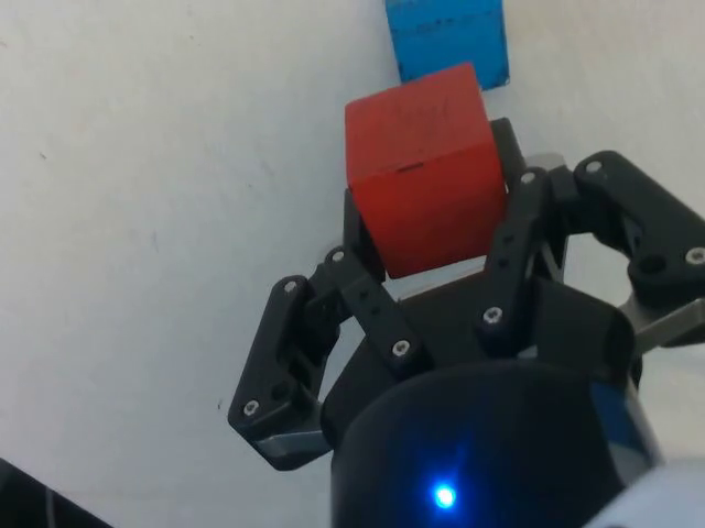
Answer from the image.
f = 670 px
### Compared to pixel (78, 155), how much farther from the lens is pixel (35, 271)? Tell me briefly.
Estimated 6.3 cm.

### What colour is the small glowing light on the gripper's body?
The small glowing light is blue.

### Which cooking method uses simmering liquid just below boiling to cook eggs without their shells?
Poaching

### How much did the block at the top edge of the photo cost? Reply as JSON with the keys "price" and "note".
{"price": null, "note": "The photo can't show what the block cost."}

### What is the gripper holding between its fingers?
A red block

